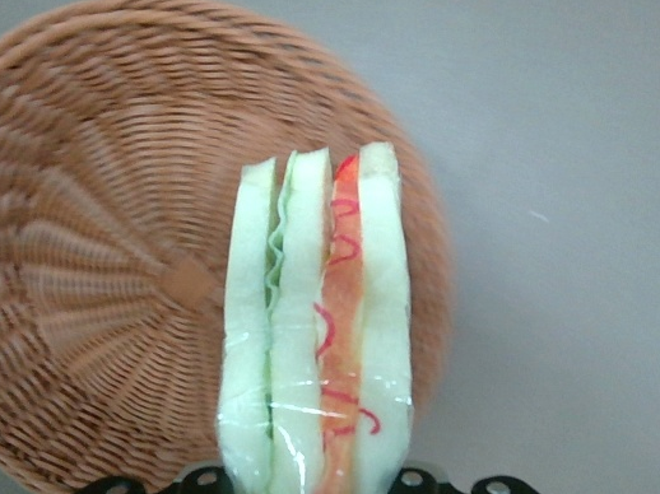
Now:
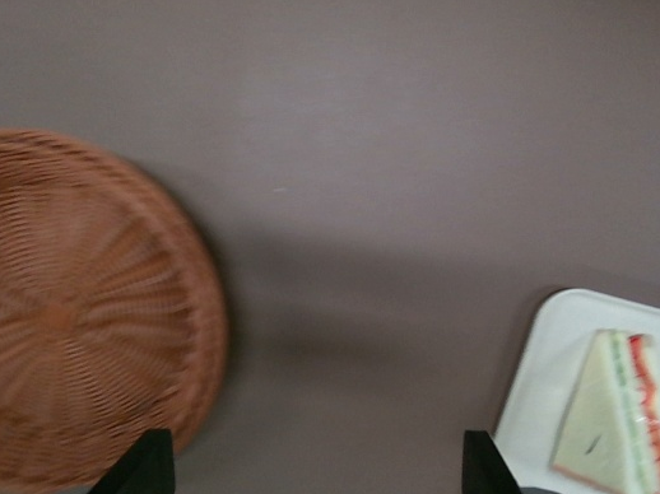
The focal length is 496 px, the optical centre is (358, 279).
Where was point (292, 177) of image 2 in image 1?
[561, 203]
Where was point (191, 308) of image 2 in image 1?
hidden
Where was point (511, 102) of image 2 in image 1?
out of view
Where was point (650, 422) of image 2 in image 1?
out of view
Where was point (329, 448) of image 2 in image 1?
out of view
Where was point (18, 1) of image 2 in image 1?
out of view
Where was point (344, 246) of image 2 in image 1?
[589, 312]
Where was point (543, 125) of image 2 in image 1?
out of view
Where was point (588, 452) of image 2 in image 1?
out of view
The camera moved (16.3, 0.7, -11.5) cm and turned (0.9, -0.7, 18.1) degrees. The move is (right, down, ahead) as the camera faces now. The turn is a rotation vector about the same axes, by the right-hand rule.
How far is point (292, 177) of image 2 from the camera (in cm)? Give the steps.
Same point in image 1: (561, 203)
Lens distortion: small
Without the rotation = (561, 203) rotated by (-0.9, 0.7, -18.1) degrees = (535, 150)
Parallax in x = 535 − 292 = 243 px
Pixels from centre = 535 − 358 = 177 px
Depth = (focal length × move right − pixels from centre × move ahead) / parallax = (496 × 16.3 − 177 × (-11.5)) / 243 = (8084.8 − (-2035.5)) / 243 = 10120.3 / 243 = 41.6 cm
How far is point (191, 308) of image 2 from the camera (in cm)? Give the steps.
Same point in image 1: hidden, so can't triangulate
Depth by eye ≈ 41.4 cm
